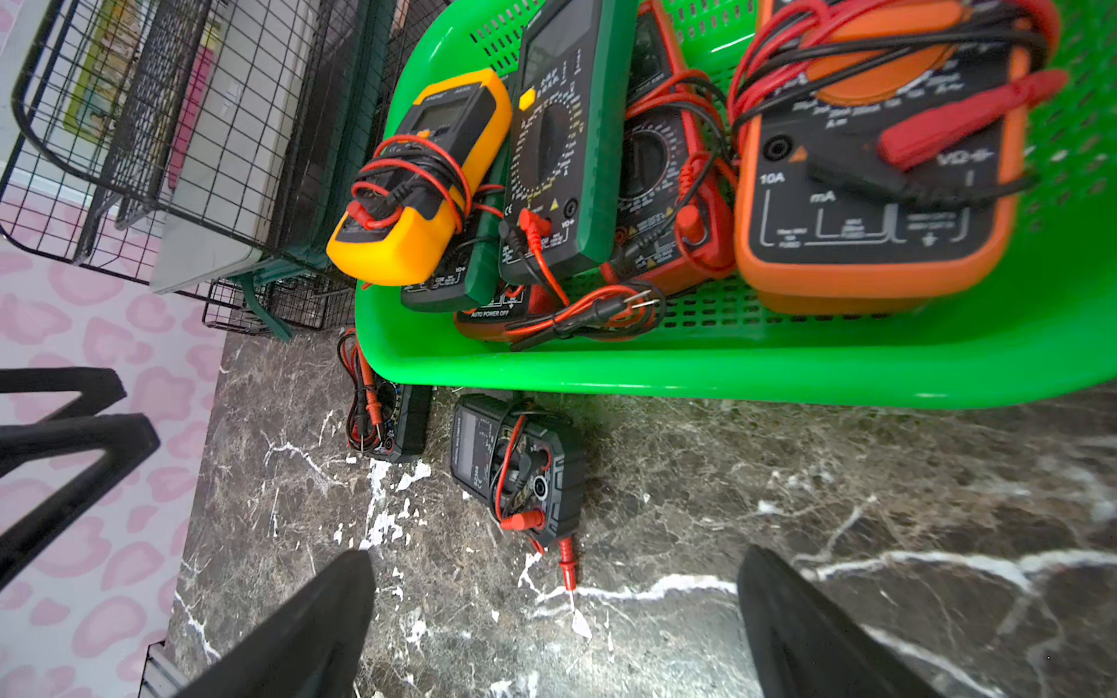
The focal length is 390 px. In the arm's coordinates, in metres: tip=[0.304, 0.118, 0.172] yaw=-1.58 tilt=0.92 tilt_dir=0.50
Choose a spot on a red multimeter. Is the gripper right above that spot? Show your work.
Red multimeter: pixel (658, 182)
Spot straight below the gripper: (705, 521)
Gap right in the image ≈ 0.005 m (measured in the arm's xy plane; from this camera angle, the point appears left of the landing spot)
Gap up in the image ≈ 0.171 m
Image right, in the arm's axes = (cos(yaw), sin(yaw)) = (cos(-1.58), sin(-1.58)) = (-0.009, -1.000)
Image up, in the arm's axes = (-sin(yaw), cos(yaw)) = (1.000, -0.009)
Move = gap right × image right + gap up × image up = 0.005 × (-0.009, -1.000) + 0.171 × (1.000, -0.009) = (0.171, -0.007) m
New position = tip + move = (0.304, 0.118) + (0.171, -0.007) = (0.475, 0.111) m
Distance to move = √(0.171² + (-0.007)²) = 0.171 m
Lined up (within 0.02 m)? 0.171 ≥ 0.02, so no
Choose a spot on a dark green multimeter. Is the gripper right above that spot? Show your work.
Dark green multimeter: pixel (567, 132)
Spot straight below the gripper: (705, 521)
Gap right in the image ≈ -0.029 m
Gap up in the image ≈ 0.186 m
Image right, in the arm's axes = (cos(yaw), sin(yaw)) = (cos(-1.58), sin(-1.58)) = (-0.009, -1.000)
Image up, in the arm's axes = (-sin(yaw), cos(yaw)) = (1.000, -0.009)
Move = gap right × image right + gap up × image up = -0.029 × (-0.009, -1.000) + 0.186 × (1.000, -0.009) = (0.186, 0.027) m
New position = tip + move = (0.304, 0.118) + (0.186, 0.027) = (0.490, 0.145) m
Distance to move = √(0.186² + 0.027²) = 0.188 m
Lined up (within 0.02 m)? 0.188 ≥ 0.02, so no
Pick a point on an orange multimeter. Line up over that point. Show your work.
Orange multimeter: pixel (877, 182)
Spot straight below the gripper: (705, 521)
Gap right in the image ≈ 0.086 m
Gap up in the image ≈ 0.105 m
Image right, in the arm's axes = (cos(yaw), sin(yaw)) = (cos(-1.58), sin(-1.58)) = (-0.009, -1.000)
Image up, in the arm's axes = (-sin(yaw), cos(yaw)) = (1.000, -0.009)
Move = gap right × image right + gap up × image up = 0.086 × (-0.009, -1.000) + 0.105 × (1.000, -0.009) = (0.104, -0.087) m
New position = tip + move = (0.304, 0.118) + (0.104, -0.087) = (0.408, 0.031) m
Distance to move = √(0.104² + (-0.087)²) = 0.136 m
Already lined up (within 0.02 m)? 0.136 ≥ 0.02, so no
